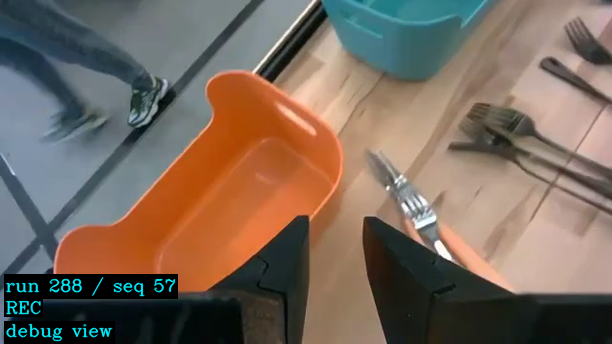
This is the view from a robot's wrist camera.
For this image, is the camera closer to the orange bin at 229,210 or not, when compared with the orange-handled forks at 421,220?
No

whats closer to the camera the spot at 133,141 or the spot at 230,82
spot at 230,82

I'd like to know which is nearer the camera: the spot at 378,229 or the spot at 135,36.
spot at 378,229

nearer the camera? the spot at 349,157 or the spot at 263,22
spot at 349,157

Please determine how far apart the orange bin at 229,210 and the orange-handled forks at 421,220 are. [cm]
23.0

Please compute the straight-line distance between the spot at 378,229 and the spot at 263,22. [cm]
180.2

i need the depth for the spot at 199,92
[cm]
160.9

